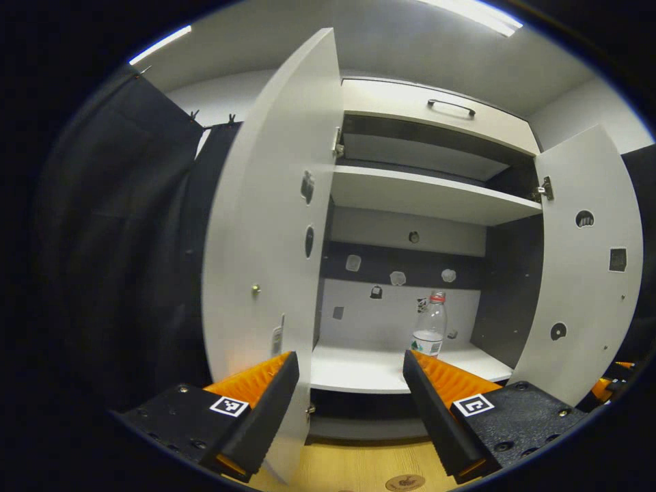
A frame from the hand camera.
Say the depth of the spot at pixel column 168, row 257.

648 mm

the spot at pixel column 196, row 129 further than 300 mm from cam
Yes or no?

yes

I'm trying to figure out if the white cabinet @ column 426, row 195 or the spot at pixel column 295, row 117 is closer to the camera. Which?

the spot at pixel column 295, row 117

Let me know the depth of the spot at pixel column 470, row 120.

343 mm

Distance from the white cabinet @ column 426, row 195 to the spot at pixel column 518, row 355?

479 mm

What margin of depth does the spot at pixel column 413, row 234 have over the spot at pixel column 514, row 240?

171 mm

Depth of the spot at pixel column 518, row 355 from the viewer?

287 mm

